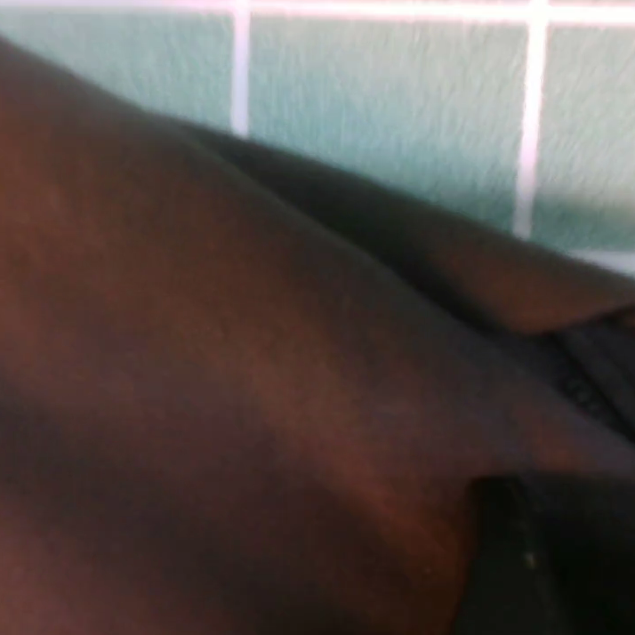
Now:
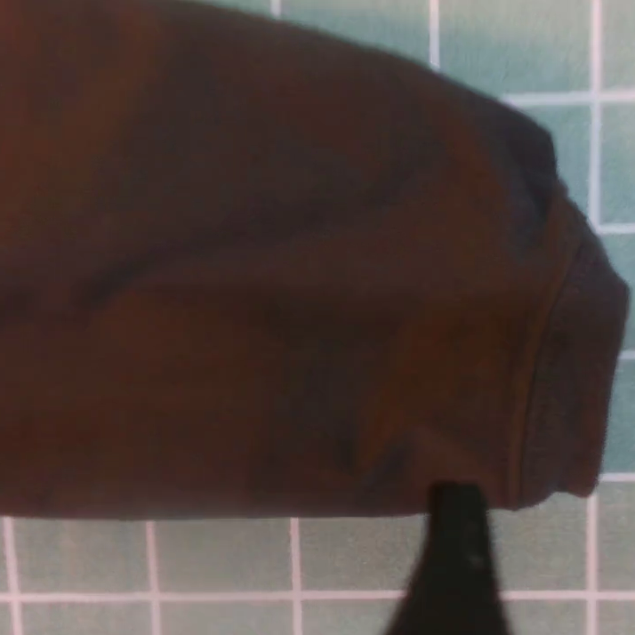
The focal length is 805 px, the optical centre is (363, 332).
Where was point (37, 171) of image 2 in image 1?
out of view
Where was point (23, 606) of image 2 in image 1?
out of view
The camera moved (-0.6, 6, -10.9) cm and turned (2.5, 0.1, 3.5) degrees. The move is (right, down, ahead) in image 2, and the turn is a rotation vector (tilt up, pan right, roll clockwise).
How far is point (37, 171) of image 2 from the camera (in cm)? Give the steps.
In image 1: out of view, so can't triangulate
Depth by eye ≈ 20.5 cm
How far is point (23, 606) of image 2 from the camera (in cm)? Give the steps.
In image 1: out of view, so can't triangulate
Depth by eye ≈ 27.6 cm
